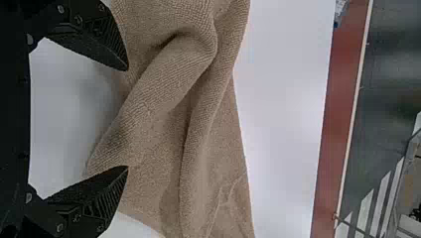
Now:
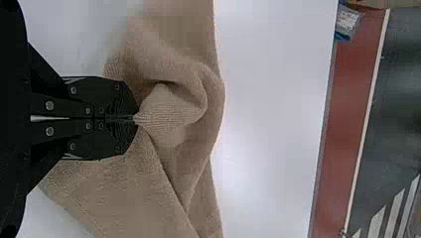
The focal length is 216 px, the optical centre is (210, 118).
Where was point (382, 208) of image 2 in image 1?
[371, 192]
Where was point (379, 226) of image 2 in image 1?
[368, 209]
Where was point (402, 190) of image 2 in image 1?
[388, 173]
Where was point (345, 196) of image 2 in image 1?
[336, 182]
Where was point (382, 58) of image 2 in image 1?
[368, 44]
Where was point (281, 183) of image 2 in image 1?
[286, 161]
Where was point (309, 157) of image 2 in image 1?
[312, 133]
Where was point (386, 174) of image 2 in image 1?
[374, 158]
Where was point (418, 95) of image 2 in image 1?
[401, 81]
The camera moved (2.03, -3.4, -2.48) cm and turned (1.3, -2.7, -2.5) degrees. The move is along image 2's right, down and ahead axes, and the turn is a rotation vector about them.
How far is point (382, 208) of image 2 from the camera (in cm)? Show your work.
In image 1: (371, 192)
Lens distortion: small
Corrected for the turn = (371, 192) rotated by (-1.3, 2.7, 2.5) degrees = (385, 208)
Disparity in x = 385 - 382 = 3 px, too small to triangulate
Estimated depth ~ 371.4 cm
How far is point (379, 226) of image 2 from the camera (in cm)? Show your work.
In image 1: (368, 209)
Lens distortion: small
Corrected for the turn = (368, 209) rotated by (-1.3, 2.7, 2.5) degrees = (381, 226)
Disparity in x = 381 - 379 = 2 px, too small to triangulate
Estimated depth ~ 381.6 cm
